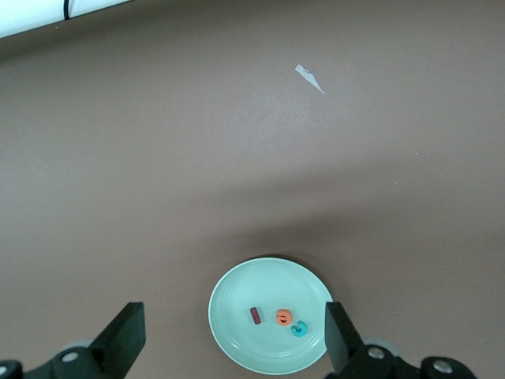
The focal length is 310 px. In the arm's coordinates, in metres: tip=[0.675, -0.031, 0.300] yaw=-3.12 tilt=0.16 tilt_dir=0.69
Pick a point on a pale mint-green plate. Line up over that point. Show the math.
Pale mint-green plate: at (271, 284)
Where the gripper would land: (273, 196)
Error right in the picture ≈ -0.004 m
Error up in the picture ≈ -0.141 m
Picture right, in the arm's axes = (cos(yaw), sin(yaw)) = (cos(-3.12), sin(-3.12)) = (-1.000, -0.022)
Picture up, in the arm's axes = (-sin(yaw), cos(yaw)) = (0.022, -1.000)
Move = error right × picture right + error up × picture up = -0.004 × (-1.000, -0.022) + (-0.141) × (0.022, -1.000) = (0.001, 0.141) m
Goal = tip + move = (0.675, -0.031) + (0.001, 0.141) = (0.676, 0.110) m
Length of the move = √(0.001² + 0.141²) = 0.141 m
Lined up before the move (within 0.02 m)? 0.141 ≥ 0.02, so no
